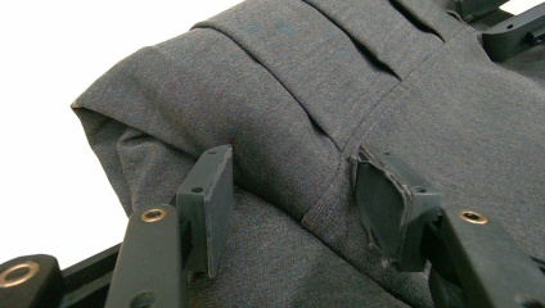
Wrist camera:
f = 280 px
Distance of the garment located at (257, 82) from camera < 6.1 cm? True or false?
false
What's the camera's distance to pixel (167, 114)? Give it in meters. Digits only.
0.125
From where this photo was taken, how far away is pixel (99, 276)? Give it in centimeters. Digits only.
6.7
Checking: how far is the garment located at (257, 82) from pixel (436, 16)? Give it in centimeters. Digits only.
16.6
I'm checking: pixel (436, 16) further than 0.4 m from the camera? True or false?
false
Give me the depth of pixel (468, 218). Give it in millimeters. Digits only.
68
